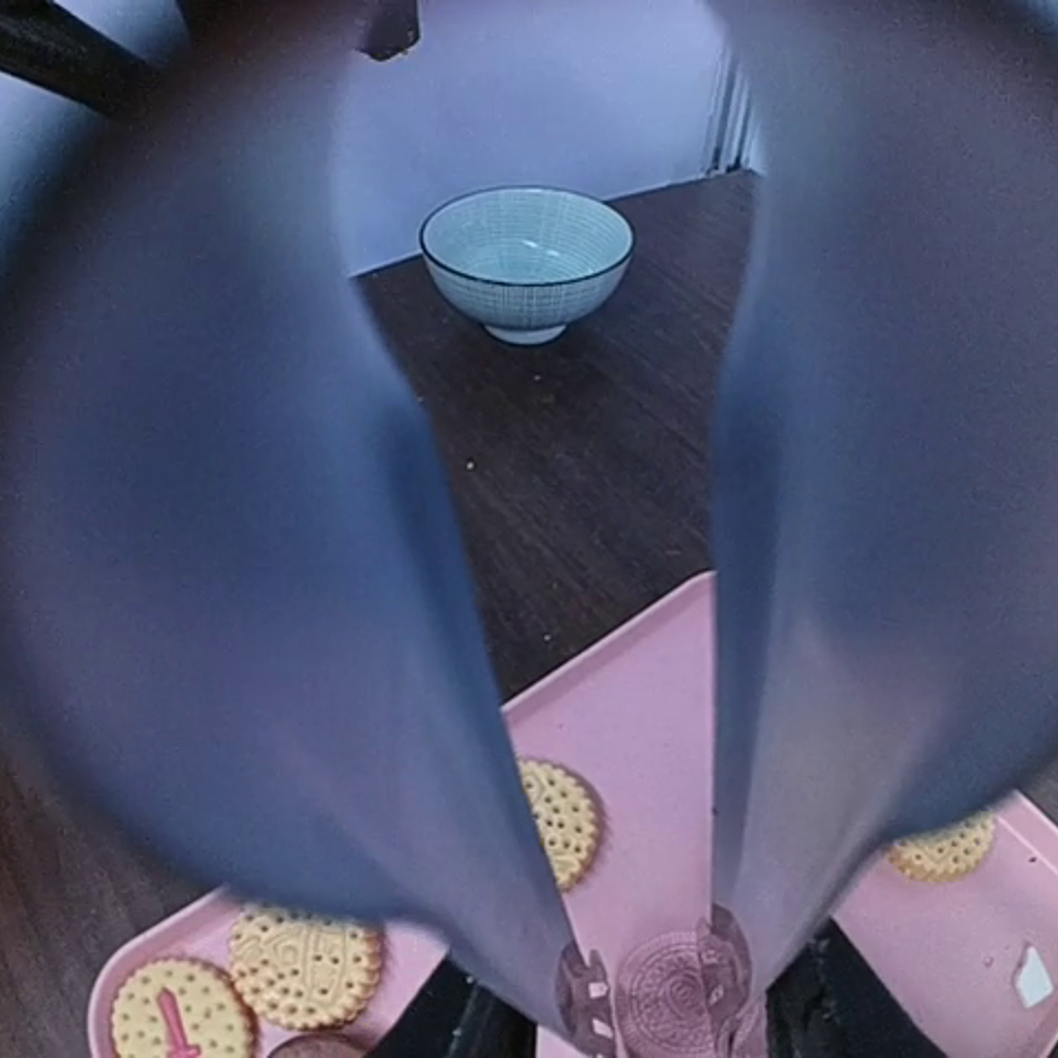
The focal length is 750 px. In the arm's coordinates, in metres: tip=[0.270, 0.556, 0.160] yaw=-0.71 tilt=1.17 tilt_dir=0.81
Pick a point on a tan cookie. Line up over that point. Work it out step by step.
Tan cookie: at (307, 970)
Where the gripper would land: (598, 1014)
Gap right in the picture ≈ -0.087 m
Gap up in the picture ≈ 0.003 m
Picture right, in the arm's axes = (cos(yaw), sin(yaw)) = (cos(-0.71), sin(-0.71)) = (0.758, -0.652)
Picture up, in the arm's axes = (-sin(yaw), cos(yaw)) = (0.652, 0.758)
Move = gap right × picture right + gap up × picture up = -0.087 × (0.758, -0.652) + 0.003 × (0.652, 0.758) = (-0.064, 0.059) m
New position = tip + move = (0.270, 0.556) + (-0.064, 0.059) = (0.206, 0.615) m
Length of the move = √((-0.064)² + 0.059²) = 0.087 m
Lined up to begin with (within 0.02 m)? 0.087 ≥ 0.02, so no
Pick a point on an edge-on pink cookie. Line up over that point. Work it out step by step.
Edge-on pink cookie: at (660, 997)
Where the gripper would land: (598, 1014)
Gap right in the picture ≈ 0.019 m
Gap up in the picture ≈ 0.006 m
Picture right, in the arm's axes = (cos(yaw), sin(yaw)) = (cos(-0.71), sin(-0.71)) = (0.758, -0.652)
Picture up, in the arm's axes = (-sin(yaw), cos(yaw)) = (0.652, 0.758)
Move = gap right × picture right + gap up × picture up = 0.019 × (0.758, -0.652) + 0.006 × (0.652, 0.758) = (0.018, -0.008) m
New position = tip + move = (0.270, 0.556) + (0.018, -0.008) = (0.288, 0.548) m
Length of the move = √(0.018² + (-0.008)²) = 0.01970 m
Lined up to begin with (within 0.02 m)? 0.01970 < 0.02, so yes
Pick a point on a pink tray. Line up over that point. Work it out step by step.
Pink tray: at (620, 715)
Where the gripper would land: (598, 1014)
Gap right in the picture ≈ 0.006 m
Gap up in the picture ≈ 0.105 m
Picture right, in the arm's axes = (cos(yaw), sin(yaw)) = (cos(-0.71), sin(-0.71)) = (0.758, -0.652)
Picture up, in the arm's axes = (-sin(yaw), cos(yaw)) = (0.652, 0.758)
Move = gap right × picture right + gap up × picture up = 0.006 × (0.758, -0.652) + 0.105 × (0.652, 0.758) = (0.073, 0.076) m
New position = tip + move = (0.270, 0.556) + (0.073, 0.076) = (0.343, 0.632) m
Length of the move = √(0.073² + 0.076²) = 0.105 m
Lined up to begin with (within 0.02 m)? 0.105 ≥ 0.02, so no
